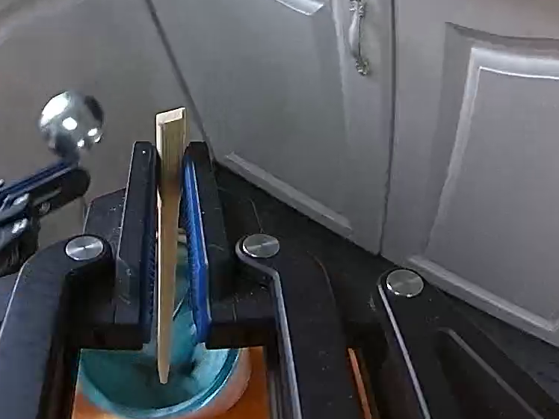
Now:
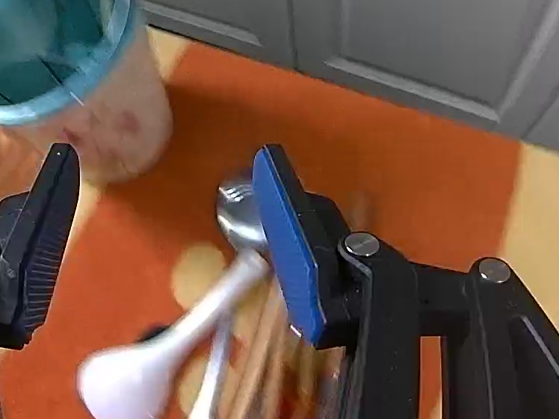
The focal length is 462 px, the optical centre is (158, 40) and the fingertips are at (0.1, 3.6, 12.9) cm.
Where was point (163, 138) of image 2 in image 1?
[240, 383]
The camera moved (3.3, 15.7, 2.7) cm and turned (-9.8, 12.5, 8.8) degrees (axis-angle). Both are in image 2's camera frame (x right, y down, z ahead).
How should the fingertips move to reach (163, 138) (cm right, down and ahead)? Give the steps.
In image 1: (240, 383)
Lens distortion: too large to triangulate
Depth by eye ≈ 31.0 cm
Right of the camera = (x - centre x) * depth / focal length = (163 - 158) * 31.0 / 462 = 0.3 cm
Down from the camera = (y - centre y) * depth / focal length = (138 - 40) * 31.0 / 462 = 6.6 cm
Offset = (right, down, depth) - fingertips = (0.3, 6.6, 31.0) - (0.1, 3.6, 12.9) = (0.2, 3.0, 18.1) cm
Is that point where the fingertips would close? no
